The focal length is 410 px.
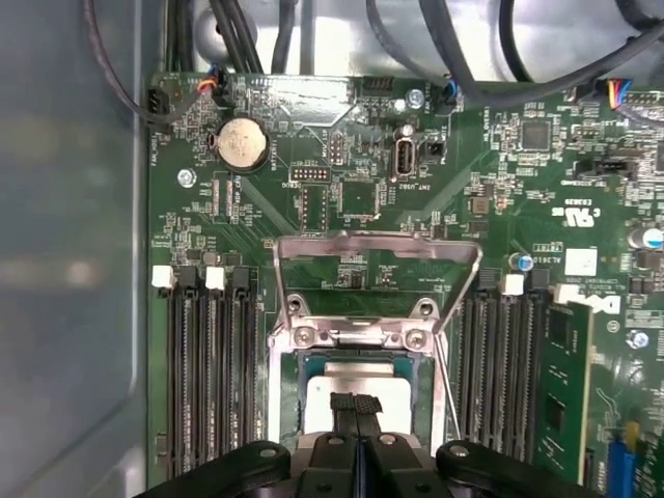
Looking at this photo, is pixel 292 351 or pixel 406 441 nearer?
pixel 406 441

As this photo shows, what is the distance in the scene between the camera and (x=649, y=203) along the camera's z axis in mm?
175

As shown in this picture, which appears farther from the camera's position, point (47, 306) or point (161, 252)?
point (161, 252)

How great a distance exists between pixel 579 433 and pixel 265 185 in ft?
0.502

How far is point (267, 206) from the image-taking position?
17.4 centimetres

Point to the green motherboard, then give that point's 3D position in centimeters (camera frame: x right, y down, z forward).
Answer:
[341,197], at (0.4, -2.4, 17.4)

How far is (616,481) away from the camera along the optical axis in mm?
175

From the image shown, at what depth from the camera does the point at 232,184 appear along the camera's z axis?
17.4 cm

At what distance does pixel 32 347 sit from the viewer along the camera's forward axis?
0.110m

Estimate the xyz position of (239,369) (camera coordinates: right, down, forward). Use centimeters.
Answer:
(-4.0, 5.0, 17.6)

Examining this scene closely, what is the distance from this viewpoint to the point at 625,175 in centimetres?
17.4

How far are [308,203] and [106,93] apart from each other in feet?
0.275

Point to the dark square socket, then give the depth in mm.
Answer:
[304, 414], 172 mm

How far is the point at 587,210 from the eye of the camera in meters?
0.175

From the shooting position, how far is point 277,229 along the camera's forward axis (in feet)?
0.573

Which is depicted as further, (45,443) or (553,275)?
(553,275)

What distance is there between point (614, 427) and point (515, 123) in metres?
0.141

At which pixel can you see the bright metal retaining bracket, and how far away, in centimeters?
(372,249), 17.6 centimeters

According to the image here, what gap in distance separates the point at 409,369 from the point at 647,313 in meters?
0.108

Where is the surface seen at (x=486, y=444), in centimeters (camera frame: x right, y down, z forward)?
(6.7, 8.3, 17.7)
